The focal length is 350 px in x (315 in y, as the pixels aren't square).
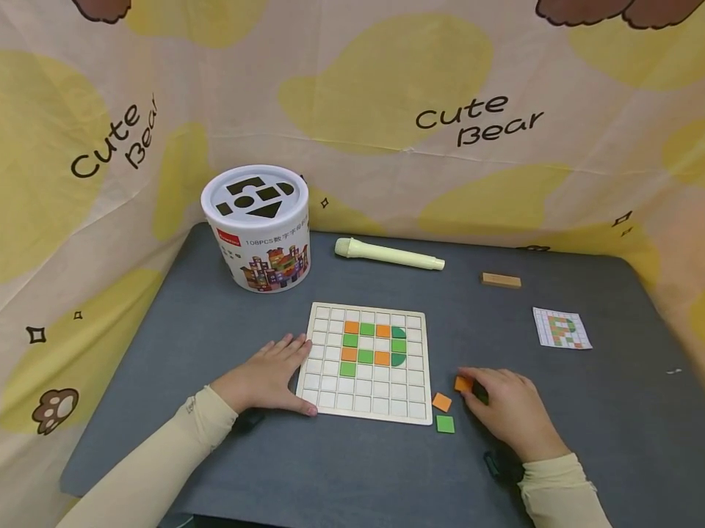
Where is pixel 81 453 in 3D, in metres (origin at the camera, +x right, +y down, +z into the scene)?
(-0.411, 0.322, 0.493)

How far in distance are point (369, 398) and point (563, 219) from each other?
53.8 cm

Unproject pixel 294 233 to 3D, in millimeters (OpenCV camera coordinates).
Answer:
(-100, -58, 593)

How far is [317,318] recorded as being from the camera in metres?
0.674

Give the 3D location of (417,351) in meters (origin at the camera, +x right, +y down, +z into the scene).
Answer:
(0.117, 0.177, 0.644)

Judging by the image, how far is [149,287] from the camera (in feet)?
2.208

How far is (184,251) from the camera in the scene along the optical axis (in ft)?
2.456

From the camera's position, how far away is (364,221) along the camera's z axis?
2.491 ft

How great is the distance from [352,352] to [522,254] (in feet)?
1.559

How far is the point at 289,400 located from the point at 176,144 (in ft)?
1.717

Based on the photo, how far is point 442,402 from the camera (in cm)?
59.3

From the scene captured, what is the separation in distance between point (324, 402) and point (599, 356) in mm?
498

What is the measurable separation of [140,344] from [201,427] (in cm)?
27.5

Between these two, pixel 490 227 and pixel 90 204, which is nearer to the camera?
pixel 90 204

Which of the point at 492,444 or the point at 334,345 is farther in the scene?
the point at 334,345

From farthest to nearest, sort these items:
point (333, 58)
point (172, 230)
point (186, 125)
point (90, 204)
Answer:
1. point (172, 230)
2. point (186, 125)
3. point (333, 58)
4. point (90, 204)

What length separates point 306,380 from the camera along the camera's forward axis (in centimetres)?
59.3

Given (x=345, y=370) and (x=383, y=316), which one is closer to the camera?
(x=345, y=370)

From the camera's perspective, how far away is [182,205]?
0.715 m

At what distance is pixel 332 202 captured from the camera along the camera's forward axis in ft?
2.381

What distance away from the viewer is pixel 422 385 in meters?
0.606

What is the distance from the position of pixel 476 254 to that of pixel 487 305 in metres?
0.139

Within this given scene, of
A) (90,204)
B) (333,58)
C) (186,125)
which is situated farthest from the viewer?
(186,125)
